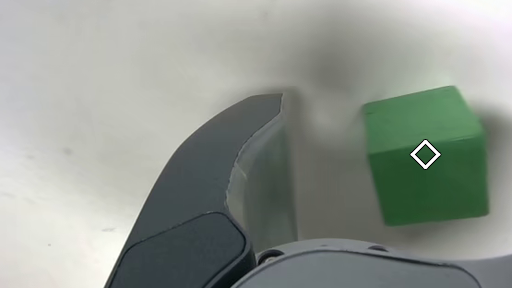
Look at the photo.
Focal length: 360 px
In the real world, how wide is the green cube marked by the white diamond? 0.039 m
